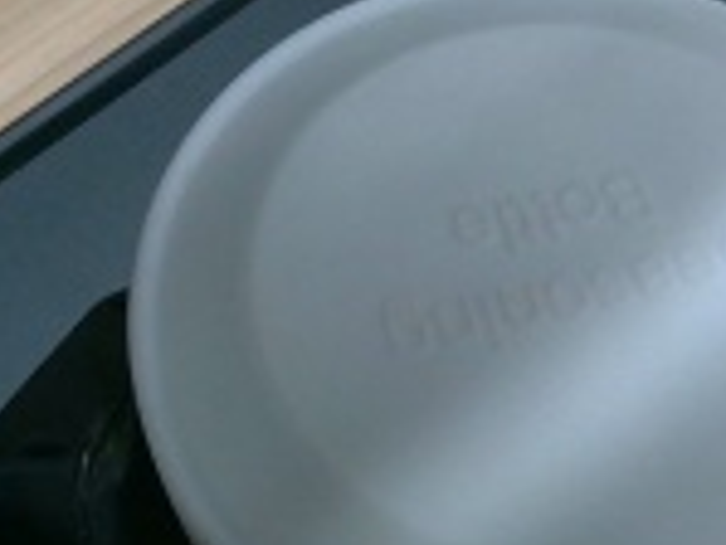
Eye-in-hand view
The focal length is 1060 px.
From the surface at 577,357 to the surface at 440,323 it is 0.01 metres.
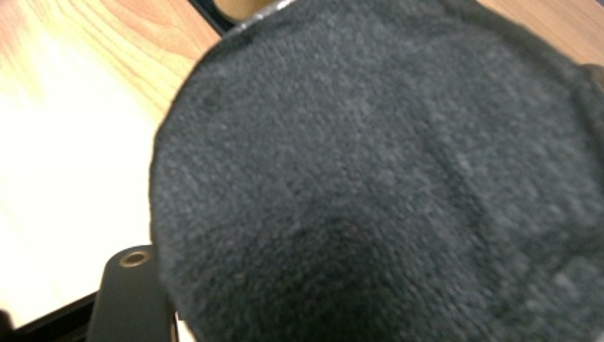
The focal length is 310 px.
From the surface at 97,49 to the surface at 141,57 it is 0.04 metres.
